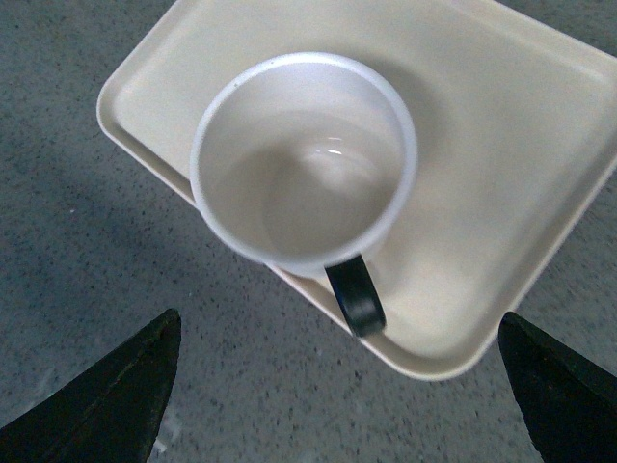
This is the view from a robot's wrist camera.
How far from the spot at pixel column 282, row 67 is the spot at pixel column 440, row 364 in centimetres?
Roughly 16.6 cm.

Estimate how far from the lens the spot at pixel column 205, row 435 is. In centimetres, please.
Roughly 21.4 cm.

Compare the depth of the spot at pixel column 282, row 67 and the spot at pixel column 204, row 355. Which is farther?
The spot at pixel column 204, row 355.

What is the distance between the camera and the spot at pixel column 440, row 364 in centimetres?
Roughly 20.3 cm.

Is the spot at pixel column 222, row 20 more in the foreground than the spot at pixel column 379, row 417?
No.

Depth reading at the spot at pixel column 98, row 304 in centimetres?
Roughly 24.1 cm.

